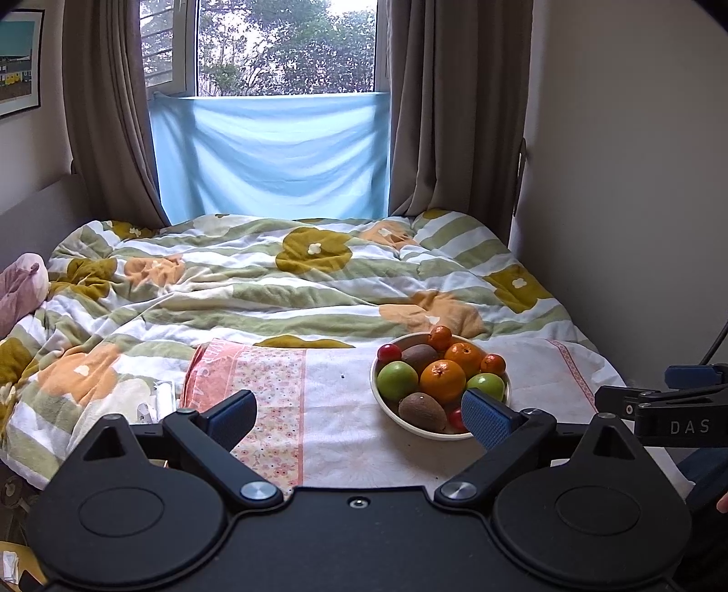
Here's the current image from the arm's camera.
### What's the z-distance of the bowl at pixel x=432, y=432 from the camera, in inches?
~15.1 inches

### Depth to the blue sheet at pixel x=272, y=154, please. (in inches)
~55.9 inches

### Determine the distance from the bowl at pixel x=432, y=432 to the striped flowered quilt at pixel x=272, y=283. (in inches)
~28.7 inches

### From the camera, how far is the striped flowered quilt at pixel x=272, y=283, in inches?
~38.6 inches

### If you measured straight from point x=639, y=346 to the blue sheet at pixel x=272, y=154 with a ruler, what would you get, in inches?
~64.9 inches

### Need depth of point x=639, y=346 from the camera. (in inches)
~30.4 inches

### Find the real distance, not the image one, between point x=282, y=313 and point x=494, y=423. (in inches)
~33.0 inches

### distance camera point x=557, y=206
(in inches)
~44.7 inches

